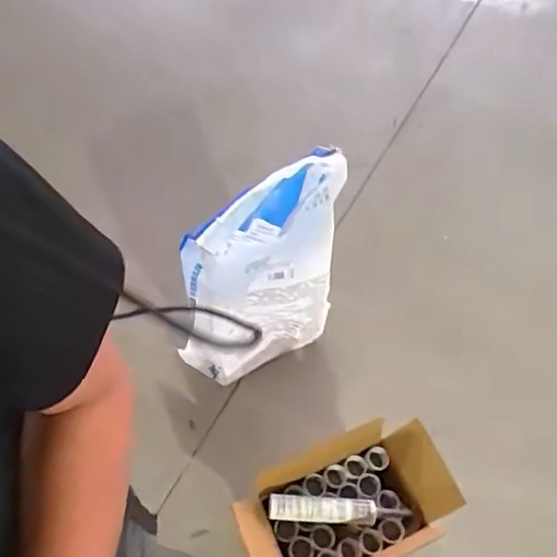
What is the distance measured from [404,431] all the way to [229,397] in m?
0.557

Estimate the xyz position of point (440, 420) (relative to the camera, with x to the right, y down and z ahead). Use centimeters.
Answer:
(58.8, 51.6, 207.9)

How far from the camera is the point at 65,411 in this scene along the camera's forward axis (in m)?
0.410

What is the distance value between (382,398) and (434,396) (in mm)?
222

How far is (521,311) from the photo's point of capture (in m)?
1.947

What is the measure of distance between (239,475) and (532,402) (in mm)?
1161

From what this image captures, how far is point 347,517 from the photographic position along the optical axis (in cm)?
120.3

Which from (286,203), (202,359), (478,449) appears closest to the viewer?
(286,203)

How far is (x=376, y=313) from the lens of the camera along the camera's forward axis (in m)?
2.122

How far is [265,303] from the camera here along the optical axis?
4.650ft

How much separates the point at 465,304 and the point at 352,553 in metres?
1.041

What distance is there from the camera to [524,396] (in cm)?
206.0

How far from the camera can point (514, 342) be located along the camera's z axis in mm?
1981

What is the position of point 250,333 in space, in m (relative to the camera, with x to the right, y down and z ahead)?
(-0.074, 0.146, 1.516)

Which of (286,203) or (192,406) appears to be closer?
(286,203)

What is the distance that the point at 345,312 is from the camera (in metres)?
2.158

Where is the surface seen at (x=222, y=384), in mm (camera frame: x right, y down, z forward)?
(-155, 293, 1578)

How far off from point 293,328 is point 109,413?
117.9cm

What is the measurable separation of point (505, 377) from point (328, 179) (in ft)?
3.859

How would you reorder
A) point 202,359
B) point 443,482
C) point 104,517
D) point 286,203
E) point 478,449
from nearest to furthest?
point 104,517, point 443,482, point 286,203, point 202,359, point 478,449

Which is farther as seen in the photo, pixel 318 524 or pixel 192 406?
pixel 192 406

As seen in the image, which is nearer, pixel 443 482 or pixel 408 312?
pixel 443 482

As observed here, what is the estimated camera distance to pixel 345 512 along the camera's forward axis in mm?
1202
